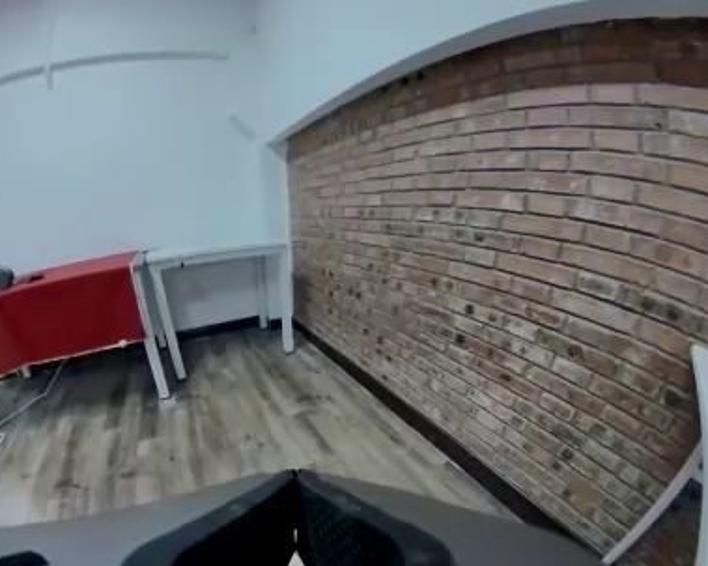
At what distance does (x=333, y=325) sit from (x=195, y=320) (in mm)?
1119

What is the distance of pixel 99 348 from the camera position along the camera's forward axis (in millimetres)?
957

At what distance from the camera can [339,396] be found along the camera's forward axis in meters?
1.386

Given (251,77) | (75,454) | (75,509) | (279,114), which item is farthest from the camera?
(251,77)

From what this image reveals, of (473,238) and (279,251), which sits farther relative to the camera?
(279,251)

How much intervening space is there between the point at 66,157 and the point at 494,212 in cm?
230.0

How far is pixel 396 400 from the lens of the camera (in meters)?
1.278

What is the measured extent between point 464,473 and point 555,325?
26.02 inches

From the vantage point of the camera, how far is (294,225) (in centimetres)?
199.9

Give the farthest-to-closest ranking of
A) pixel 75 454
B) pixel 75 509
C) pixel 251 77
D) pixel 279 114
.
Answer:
pixel 251 77, pixel 279 114, pixel 75 454, pixel 75 509

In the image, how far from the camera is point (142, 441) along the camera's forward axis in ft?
2.957

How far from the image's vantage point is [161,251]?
143.4 centimetres

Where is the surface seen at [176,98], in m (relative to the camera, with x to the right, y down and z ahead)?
(-1.092, -1.288, 1.534)

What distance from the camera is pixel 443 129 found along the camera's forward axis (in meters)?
0.954

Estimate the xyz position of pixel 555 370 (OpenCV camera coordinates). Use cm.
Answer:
(58.3, 22.2, 72.2)

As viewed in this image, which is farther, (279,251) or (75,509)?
(279,251)

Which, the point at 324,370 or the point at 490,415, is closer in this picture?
the point at 490,415

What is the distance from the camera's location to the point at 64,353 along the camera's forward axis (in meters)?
0.860

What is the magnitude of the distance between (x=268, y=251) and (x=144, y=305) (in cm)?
74.4

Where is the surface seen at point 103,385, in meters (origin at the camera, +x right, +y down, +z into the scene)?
(-1.522, 0.583, 1.234)

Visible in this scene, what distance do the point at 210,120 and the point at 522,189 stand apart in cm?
188.0

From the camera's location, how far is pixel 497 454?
2.806 ft

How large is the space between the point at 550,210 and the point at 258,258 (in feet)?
5.991
